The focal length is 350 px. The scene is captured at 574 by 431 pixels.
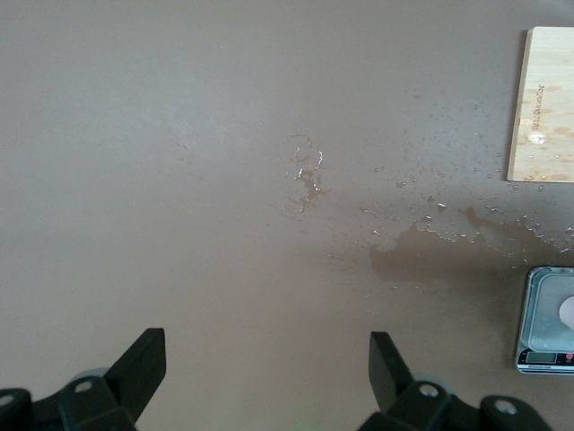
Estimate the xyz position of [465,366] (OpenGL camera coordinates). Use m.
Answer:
(0.333, -0.279, -0.652)

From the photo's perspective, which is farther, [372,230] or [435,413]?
[372,230]

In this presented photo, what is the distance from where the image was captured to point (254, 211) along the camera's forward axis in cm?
59.7

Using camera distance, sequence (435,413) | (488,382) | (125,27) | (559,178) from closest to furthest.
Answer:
(435,413), (125,27), (559,178), (488,382)

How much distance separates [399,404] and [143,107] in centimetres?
58.6

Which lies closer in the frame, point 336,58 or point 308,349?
point 336,58

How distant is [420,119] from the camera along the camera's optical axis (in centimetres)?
57.3

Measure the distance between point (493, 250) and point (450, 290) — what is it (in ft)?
0.339

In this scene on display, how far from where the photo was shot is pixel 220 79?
0.558 meters

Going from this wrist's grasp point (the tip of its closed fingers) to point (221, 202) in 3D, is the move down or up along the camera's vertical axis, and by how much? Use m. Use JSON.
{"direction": "up", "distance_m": 0.091}

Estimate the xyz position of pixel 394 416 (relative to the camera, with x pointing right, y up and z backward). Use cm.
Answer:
(2.7, -5.1, -8.9)

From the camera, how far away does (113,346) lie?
2.089 feet

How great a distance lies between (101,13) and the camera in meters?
0.539

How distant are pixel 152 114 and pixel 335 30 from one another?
32.5 cm

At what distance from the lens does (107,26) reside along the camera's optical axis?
1.780 ft

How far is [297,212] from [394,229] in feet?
0.562

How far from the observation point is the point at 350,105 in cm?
56.8

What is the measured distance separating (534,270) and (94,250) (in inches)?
30.26

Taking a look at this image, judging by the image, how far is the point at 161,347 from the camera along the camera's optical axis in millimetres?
152

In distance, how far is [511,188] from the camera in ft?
1.946

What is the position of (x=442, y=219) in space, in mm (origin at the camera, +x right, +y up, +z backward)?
(266, 0, -602)

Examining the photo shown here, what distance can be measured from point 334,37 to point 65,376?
0.770m

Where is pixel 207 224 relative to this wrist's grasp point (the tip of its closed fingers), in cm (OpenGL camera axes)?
(-13.1, 5.4, -43.6)

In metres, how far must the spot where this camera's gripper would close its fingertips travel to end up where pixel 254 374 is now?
0.540

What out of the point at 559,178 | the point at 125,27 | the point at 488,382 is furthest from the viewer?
the point at 488,382

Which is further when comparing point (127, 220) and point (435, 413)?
point (127, 220)

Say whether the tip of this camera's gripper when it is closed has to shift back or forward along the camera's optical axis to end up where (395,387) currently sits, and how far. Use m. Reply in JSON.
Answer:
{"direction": "back", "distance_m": 0.049}
